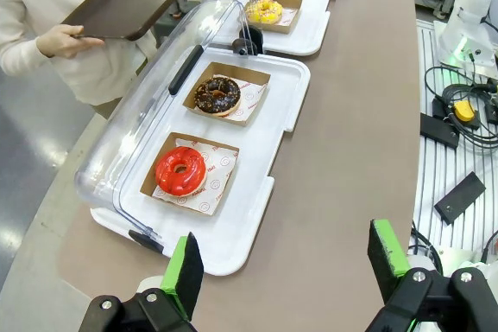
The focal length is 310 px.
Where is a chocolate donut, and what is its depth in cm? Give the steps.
Location: (218, 94)
Edge pixels: (195, 96), (240, 96)
Apparent size = 240 − 195 = 45 px
Actual size ≈ 9.1 cm
Distance = focal length × actual size / apparent size = 310 × 9.1 / 45 = 62.7 cm
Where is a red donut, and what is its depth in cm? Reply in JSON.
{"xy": [180, 172], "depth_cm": 53.1}
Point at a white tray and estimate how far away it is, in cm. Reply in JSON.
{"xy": [226, 233], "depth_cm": 48.6}
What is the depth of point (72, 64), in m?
0.67
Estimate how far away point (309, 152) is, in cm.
56.5
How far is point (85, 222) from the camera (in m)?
0.52
